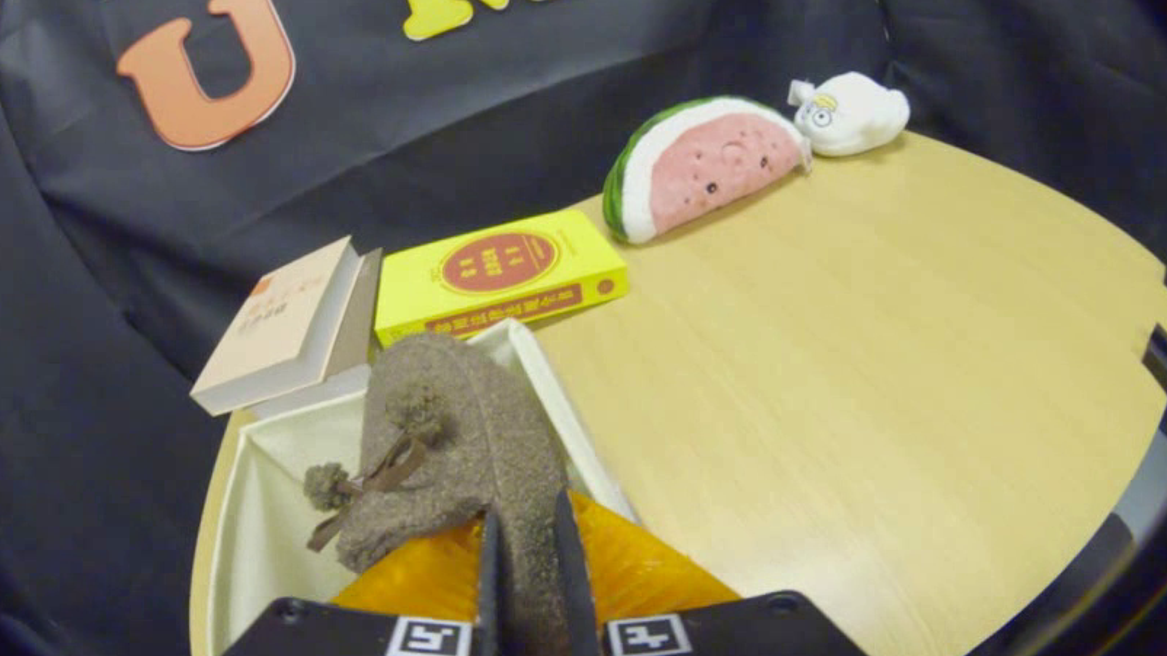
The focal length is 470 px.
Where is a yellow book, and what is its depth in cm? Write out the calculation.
Position in the image: (528, 269)
Opposite edges: (378, 307), (613, 248)
Size in the image = sqrt((613 - 378)**2 + (307 - 248)**2) = 242 px
Actual size ~ 26.8 cm
Depth = focal length * actual size / size in the image = 470 * 26.8 / 242 = 52.0 cm
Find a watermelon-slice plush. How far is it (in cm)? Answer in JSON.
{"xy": [716, 149], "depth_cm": 52.2}
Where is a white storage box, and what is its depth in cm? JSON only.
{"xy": [264, 568], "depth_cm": 18.0}
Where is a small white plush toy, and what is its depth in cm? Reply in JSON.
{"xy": [851, 112], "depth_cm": 52.5}
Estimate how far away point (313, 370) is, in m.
0.397
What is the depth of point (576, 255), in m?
0.518
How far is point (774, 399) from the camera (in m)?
0.338
